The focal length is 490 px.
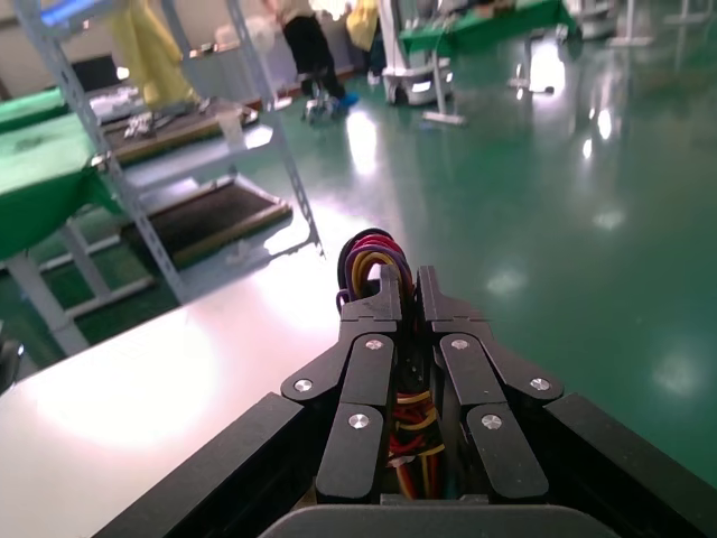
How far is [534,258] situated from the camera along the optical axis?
2.016m

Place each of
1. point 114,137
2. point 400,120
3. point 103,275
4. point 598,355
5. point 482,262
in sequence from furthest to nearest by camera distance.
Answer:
point 400,120 → point 103,275 → point 482,262 → point 114,137 → point 598,355

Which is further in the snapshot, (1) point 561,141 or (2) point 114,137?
(1) point 561,141

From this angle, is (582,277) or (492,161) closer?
(582,277)

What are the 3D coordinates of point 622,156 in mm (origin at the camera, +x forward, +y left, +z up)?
(2668, -1473, 629)

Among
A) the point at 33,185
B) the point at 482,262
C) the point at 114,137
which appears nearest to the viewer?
the point at 33,185

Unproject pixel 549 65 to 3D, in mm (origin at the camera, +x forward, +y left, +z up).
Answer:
(4862, -1928, 2053)

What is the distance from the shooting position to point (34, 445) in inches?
27.13

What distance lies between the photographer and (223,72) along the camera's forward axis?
20.851 feet

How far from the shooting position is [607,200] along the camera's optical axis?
2282 mm

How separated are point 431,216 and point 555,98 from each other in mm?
2086

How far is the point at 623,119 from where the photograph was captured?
3140mm

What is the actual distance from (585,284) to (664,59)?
3.501m

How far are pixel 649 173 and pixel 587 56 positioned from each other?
9.962 ft

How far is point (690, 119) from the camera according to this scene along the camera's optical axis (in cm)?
291.7

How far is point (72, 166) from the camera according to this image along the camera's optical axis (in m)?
1.230

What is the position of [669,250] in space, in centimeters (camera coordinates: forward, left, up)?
(182.6, -119.6, 7.1)

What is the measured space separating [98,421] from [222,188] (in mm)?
1597

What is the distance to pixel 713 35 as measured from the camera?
4498 mm

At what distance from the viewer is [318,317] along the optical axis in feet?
2.598

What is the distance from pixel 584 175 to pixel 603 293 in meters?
1.077

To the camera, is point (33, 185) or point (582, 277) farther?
point (582, 277)

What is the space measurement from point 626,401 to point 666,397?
10.3 cm
